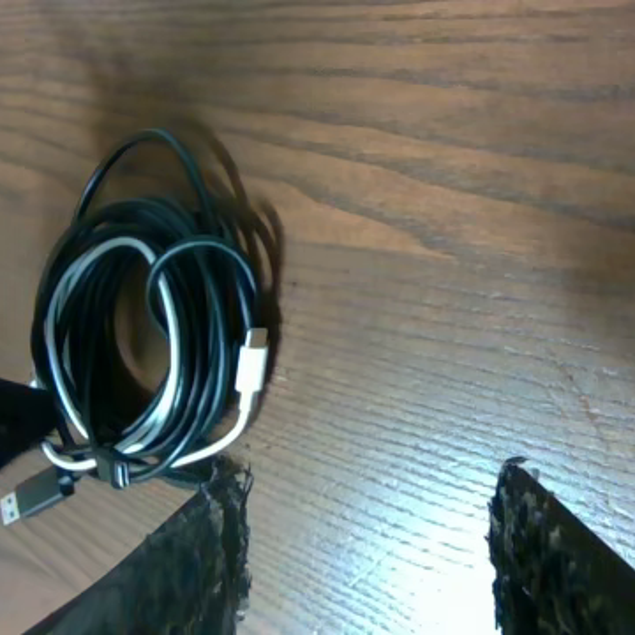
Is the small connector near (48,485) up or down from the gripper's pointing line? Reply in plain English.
For pointing at the small connector near (48,485), the required vertical shift in gripper coordinates is down.
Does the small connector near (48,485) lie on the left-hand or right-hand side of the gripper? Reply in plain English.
To bring the tool in line with the small connector near (48,485), nudge it left.
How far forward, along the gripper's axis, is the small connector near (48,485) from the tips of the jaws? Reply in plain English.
The gripper's remaining advance to be level with the small connector near (48,485) is 5.1 in.
